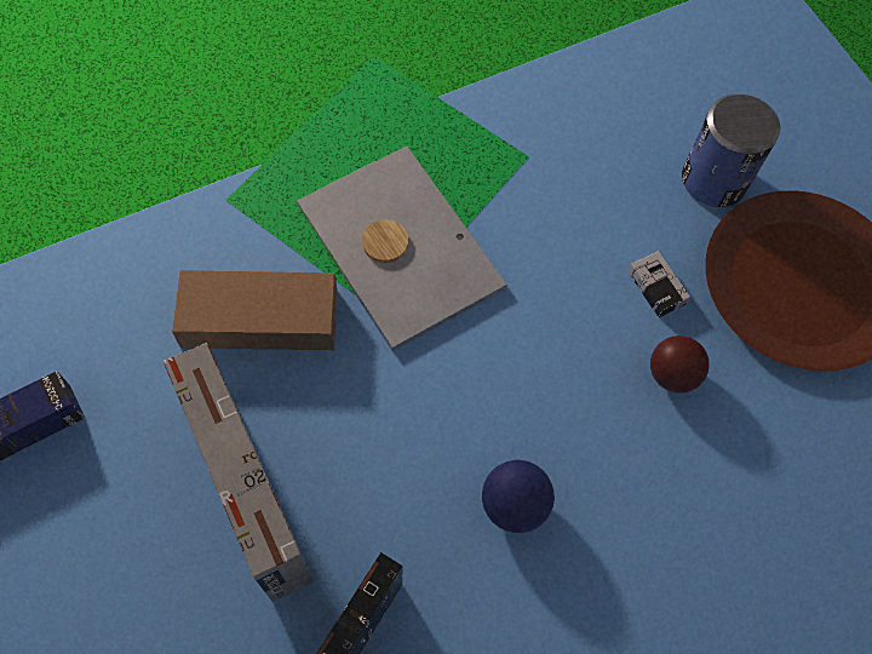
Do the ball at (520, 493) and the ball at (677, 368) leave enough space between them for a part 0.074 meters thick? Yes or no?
Yes.
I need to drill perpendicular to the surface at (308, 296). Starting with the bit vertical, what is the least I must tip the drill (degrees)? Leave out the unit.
0
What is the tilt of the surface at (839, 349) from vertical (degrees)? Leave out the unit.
68
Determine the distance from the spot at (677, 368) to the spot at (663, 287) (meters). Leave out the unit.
0.108
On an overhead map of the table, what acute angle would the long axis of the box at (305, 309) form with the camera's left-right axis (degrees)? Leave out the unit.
0
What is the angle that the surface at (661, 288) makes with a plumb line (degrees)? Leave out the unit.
90
